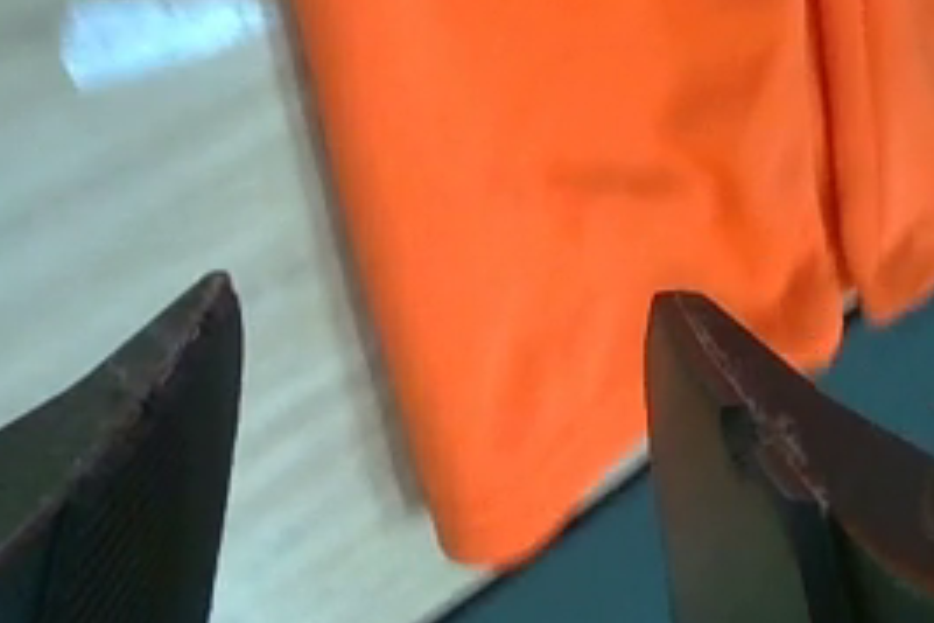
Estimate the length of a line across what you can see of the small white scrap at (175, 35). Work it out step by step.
Real span ≈ 3.4 cm
Edge pixels: (59, 46), (265, 28)
Span in pixels = sqrt((265 - 59)^2 + (46 - 28)^2) = 207 px
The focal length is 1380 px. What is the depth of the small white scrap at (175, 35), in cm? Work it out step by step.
Distance from the camera = focal length * real span / span in pixels = 1380 * 3.4 / 207 = 22.7 cm
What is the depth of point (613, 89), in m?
0.268
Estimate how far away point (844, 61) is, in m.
0.301
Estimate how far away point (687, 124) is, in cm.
28.2
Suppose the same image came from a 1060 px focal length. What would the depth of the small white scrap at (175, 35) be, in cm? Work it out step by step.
Distance from the camera = focal length * real span / span in pixels = 1060 * 3.4 / 207 = 17.4 cm
